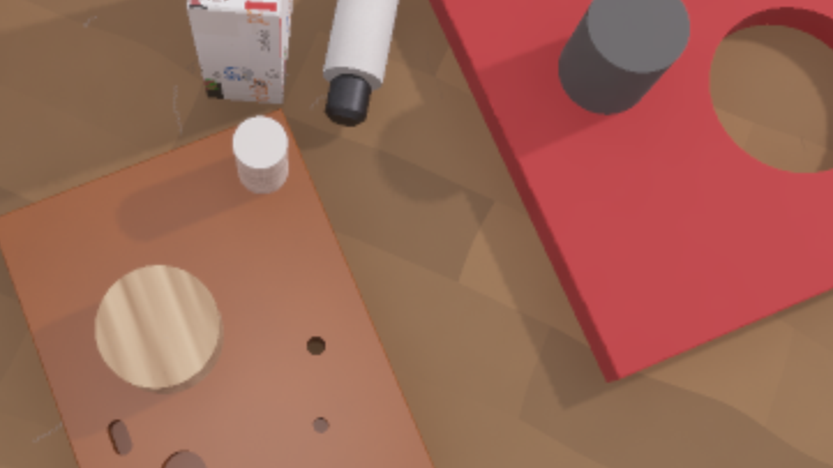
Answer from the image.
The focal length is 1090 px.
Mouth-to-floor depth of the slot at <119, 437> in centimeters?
0.8 centimeters
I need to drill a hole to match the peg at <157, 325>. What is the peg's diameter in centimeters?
3.4 centimeters
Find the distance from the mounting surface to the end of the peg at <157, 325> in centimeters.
2.0 centimeters
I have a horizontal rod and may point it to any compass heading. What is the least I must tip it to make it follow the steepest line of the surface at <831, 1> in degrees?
1 deg
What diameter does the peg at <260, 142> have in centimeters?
1.5 centimeters
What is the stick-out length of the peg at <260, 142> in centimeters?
2.8 centimeters
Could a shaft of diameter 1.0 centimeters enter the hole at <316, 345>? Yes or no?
No
